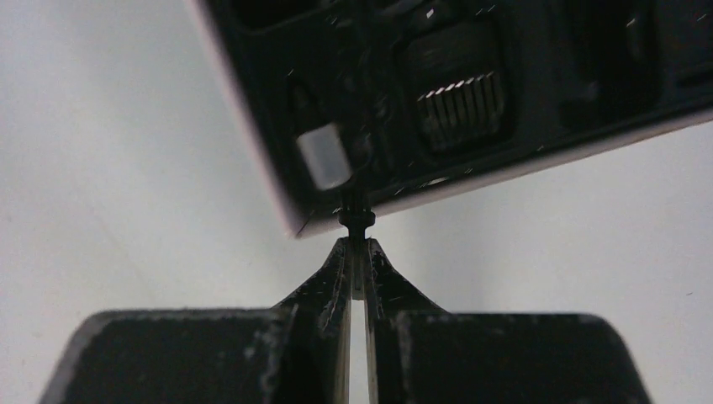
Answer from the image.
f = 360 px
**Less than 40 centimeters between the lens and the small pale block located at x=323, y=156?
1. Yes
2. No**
1. Yes

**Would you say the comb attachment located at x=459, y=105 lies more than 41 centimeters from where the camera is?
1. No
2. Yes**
1. No

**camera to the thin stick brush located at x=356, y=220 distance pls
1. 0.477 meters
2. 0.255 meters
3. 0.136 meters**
3. 0.136 meters

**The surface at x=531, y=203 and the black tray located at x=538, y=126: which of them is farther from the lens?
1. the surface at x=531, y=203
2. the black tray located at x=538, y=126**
1. the surface at x=531, y=203

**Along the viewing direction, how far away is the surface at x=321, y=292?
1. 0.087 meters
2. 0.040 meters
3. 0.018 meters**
1. 0.087 meters

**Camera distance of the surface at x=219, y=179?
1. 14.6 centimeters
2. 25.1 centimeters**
2. 25.1 centimeters

